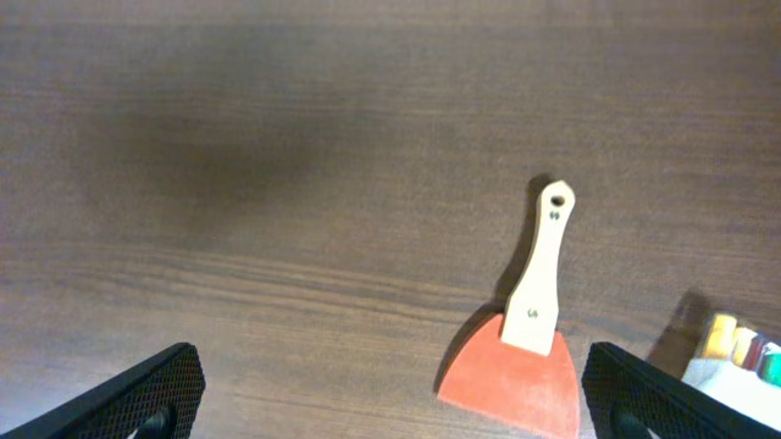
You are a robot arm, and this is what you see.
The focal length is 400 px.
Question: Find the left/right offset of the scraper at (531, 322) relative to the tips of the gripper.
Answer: 4.0 in to the right.

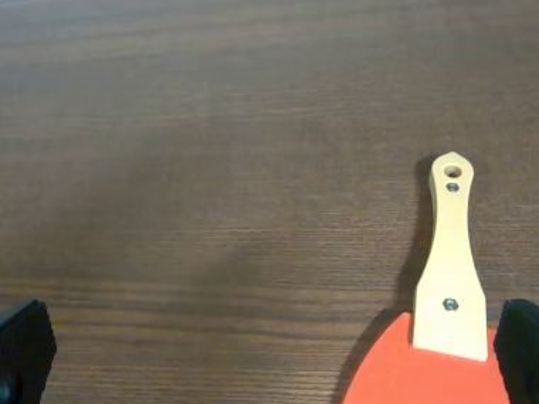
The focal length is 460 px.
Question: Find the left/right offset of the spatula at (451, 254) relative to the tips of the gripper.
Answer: 3.9 in to the right.

